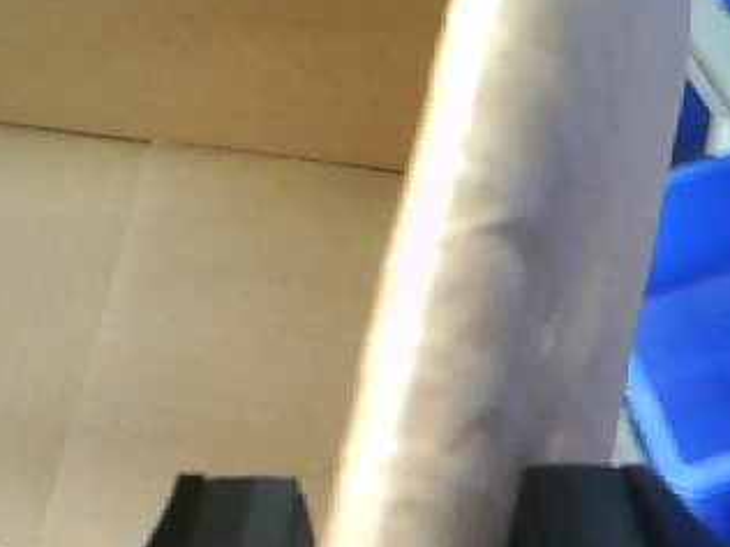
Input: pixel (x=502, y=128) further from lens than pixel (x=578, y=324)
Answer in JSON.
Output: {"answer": false}
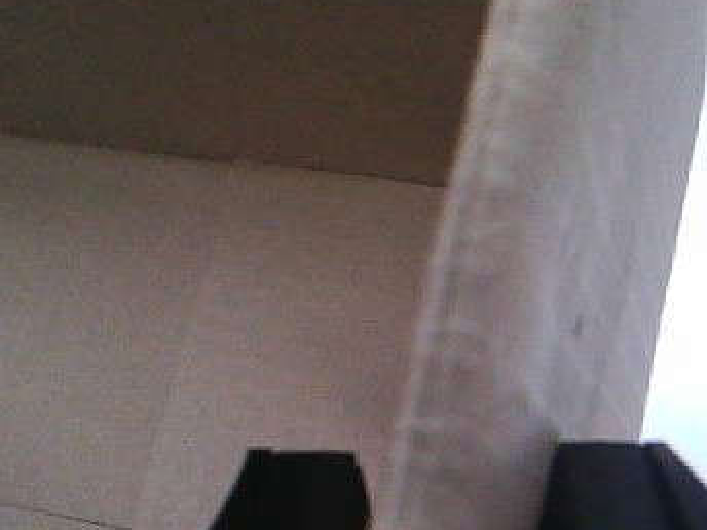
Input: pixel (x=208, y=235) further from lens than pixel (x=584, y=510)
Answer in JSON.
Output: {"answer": true}
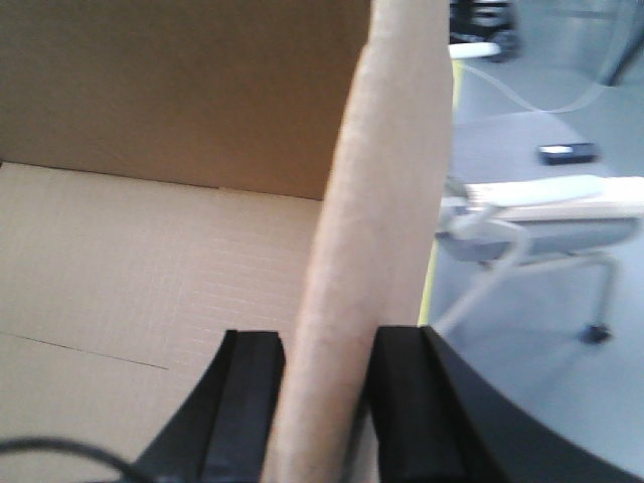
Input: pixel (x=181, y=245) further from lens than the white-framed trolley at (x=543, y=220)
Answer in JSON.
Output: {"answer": false}
